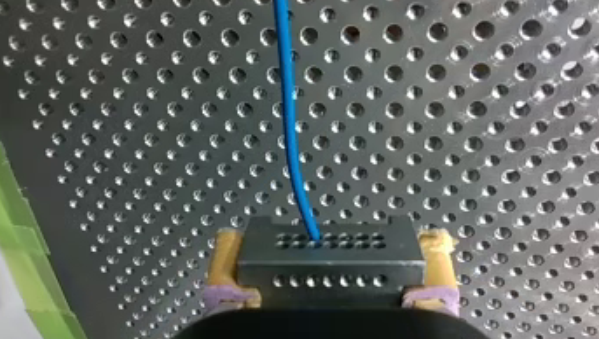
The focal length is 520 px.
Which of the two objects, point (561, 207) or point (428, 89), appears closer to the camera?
point (428, 89)

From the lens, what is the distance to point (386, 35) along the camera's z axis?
24.6cm

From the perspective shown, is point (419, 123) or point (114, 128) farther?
point (114, 128)

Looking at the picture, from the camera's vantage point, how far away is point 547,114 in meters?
0.250

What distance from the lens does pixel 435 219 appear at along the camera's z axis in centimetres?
30.0

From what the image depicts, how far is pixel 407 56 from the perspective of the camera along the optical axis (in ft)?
0.815

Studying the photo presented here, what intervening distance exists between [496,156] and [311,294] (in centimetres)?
18.7

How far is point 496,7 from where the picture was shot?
227mm

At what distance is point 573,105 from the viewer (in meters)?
0.245

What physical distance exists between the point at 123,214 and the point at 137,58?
0.117m

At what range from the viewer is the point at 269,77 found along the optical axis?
27.1cm

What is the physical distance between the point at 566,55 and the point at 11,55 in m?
0.283

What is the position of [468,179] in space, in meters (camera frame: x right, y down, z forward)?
(0.092, 0.005, 0.282)

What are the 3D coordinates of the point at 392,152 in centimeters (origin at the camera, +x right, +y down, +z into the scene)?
(5.0, -0.9, 28.1)

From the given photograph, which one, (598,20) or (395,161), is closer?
(598,20)

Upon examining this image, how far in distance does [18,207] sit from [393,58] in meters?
0.274

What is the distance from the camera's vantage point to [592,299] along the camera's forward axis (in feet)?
1.020
